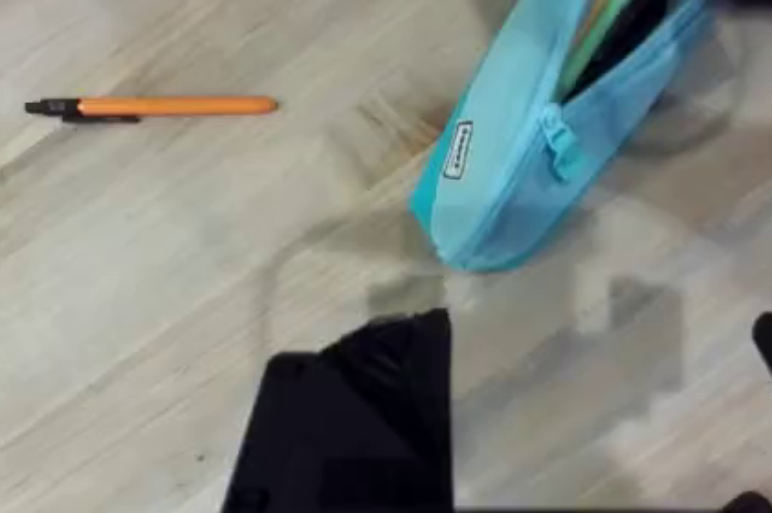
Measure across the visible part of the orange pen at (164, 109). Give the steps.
True span: about 14.7 cm
Opposite edges: (26, 111), (275, 108)
Span in the image = sqrt((275 - 26)^2 + (111 - 108)^2) = 249 px
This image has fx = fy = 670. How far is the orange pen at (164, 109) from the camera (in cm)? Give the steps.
Distance from the camera = focal length * true span / span in the image = 670 * 14.7 / 249 = 39.6 cm
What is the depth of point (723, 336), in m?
0.413
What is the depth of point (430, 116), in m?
0.407
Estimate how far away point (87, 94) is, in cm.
40.1
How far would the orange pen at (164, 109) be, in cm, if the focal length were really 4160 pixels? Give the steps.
Distance from the camera = focal length * true span / span in the image = 4160 * 14.7 / 249 = 245.6 cm
